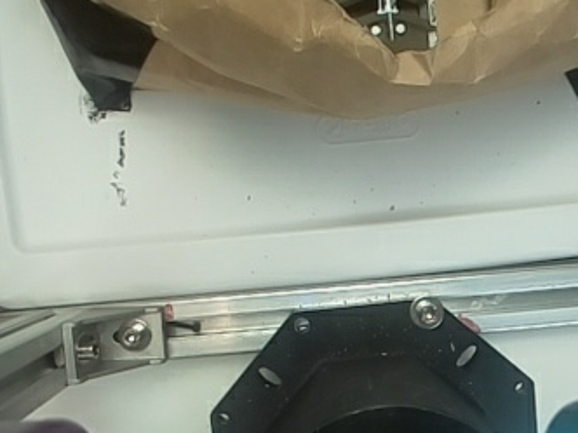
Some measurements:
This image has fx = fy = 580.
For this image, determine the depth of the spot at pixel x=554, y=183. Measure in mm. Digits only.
284
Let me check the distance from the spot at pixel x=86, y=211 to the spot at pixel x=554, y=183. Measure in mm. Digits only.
238
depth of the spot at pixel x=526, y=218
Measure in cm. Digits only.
28.3
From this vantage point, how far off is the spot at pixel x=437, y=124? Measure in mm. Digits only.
289
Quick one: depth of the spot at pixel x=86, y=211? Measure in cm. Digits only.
29.8
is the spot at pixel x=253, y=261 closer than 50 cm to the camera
yes
